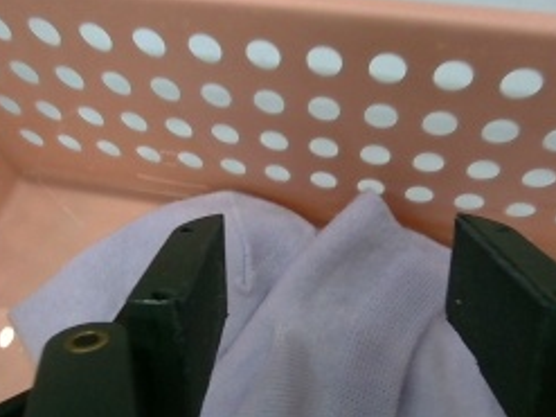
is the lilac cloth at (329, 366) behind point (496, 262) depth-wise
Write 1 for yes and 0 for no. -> 1
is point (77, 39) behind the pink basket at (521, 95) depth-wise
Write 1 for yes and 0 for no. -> 1
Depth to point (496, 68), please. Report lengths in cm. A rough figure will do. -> 11
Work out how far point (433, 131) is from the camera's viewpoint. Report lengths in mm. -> 126
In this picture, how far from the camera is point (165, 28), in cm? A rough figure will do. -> 12
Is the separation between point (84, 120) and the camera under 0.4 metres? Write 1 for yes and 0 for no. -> 1
